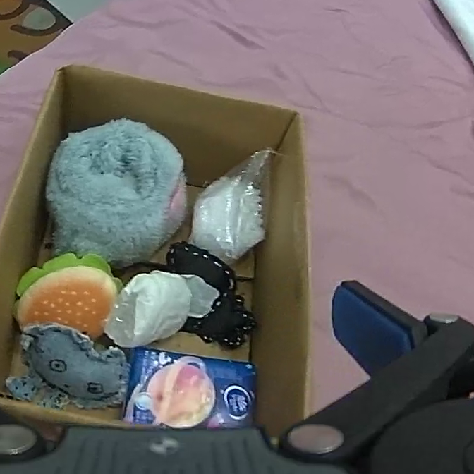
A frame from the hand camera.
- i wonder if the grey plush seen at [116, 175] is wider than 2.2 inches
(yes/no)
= Yes.
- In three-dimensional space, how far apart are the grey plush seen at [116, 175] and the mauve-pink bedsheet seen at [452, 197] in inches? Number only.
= 11.7
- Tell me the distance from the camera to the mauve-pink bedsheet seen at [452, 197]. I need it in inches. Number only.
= 16.1
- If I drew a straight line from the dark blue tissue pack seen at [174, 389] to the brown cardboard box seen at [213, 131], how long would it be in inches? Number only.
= 6.4
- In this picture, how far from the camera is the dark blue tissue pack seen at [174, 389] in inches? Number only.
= 10.7
